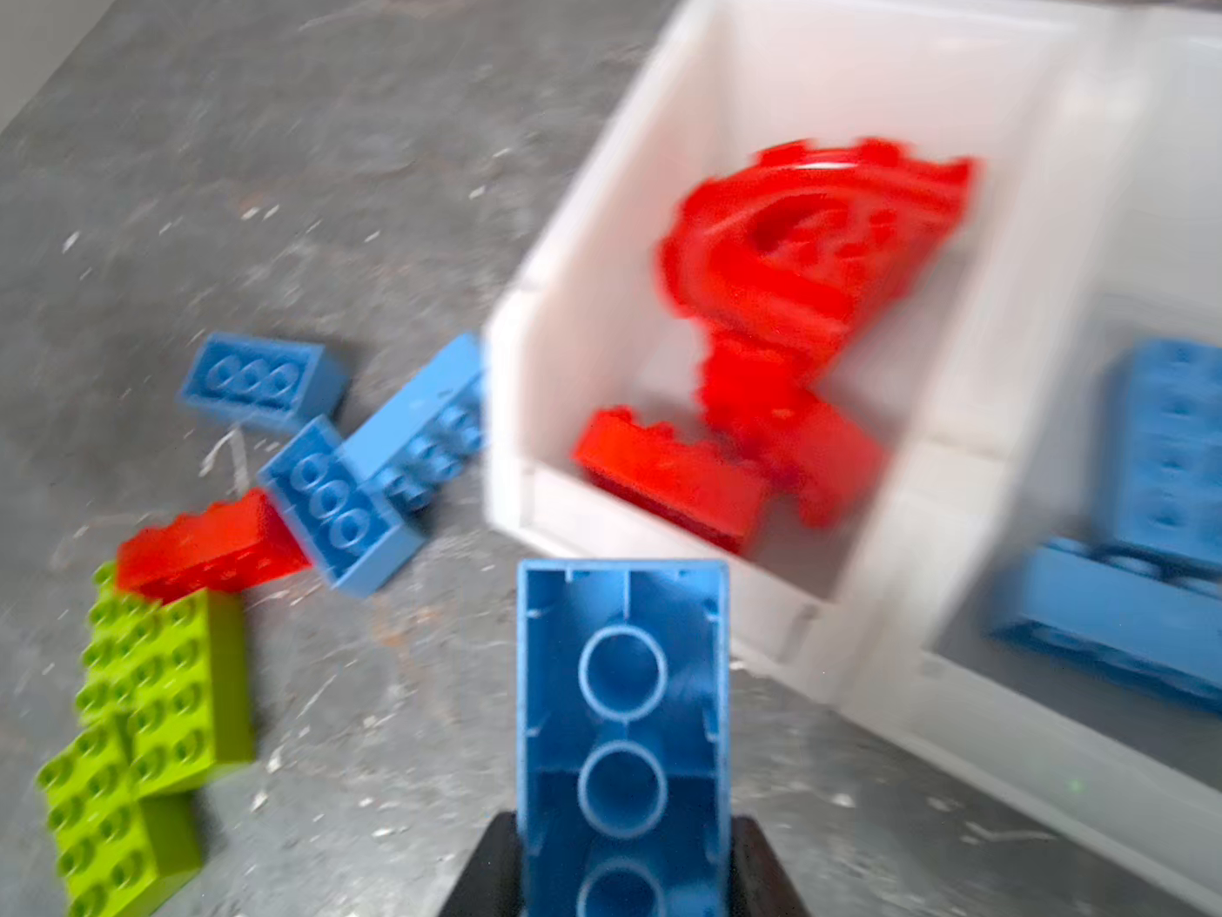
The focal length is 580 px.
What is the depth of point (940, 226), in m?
0.18
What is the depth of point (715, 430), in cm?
21.2
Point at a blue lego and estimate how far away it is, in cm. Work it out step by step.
Pixel: (1178, 488)
Endpoints: (1174, 569), (1186, 342)
Size in pixels = sqrt((1186 - 1174)^2 + (569 - 342)^2) = 227 px
True size: about 6.4 cm
Distance from the camera = focal length * true size / size in pixels = 580 * 6.4 / 227 = 16.4 cm
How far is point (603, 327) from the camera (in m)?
0.19
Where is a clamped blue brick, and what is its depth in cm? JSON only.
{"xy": [621, 662], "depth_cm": 8.9}
